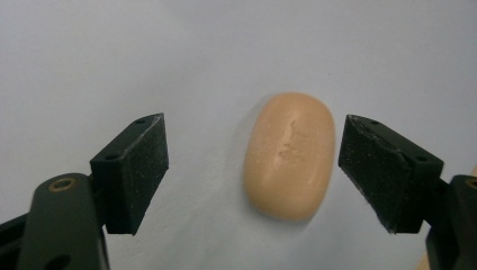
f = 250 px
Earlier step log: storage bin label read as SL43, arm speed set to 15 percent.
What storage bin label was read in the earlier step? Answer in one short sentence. The storage bin label was SL43.
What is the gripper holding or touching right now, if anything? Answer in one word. Nothing
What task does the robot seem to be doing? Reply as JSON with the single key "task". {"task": "picking up a tan, rounded bar that looks like soap"}
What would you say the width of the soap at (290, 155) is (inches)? 2
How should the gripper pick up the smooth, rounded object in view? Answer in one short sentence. Close the jaws gently and evenly on its sides so it doesn't slip out.
